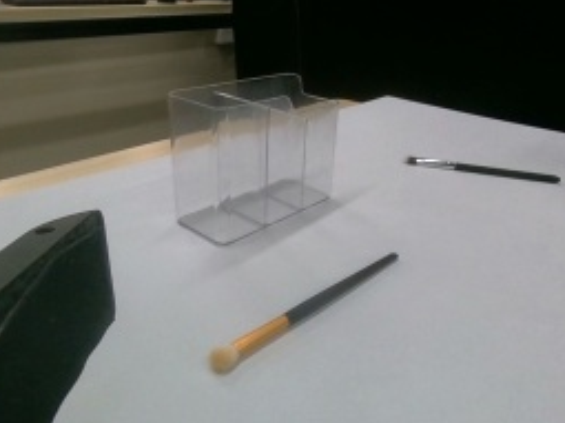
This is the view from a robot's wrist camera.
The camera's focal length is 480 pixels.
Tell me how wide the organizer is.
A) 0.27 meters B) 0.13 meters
B) 0.13 meters
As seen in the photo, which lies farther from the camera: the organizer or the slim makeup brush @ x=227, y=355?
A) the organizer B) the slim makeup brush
A) the organizer
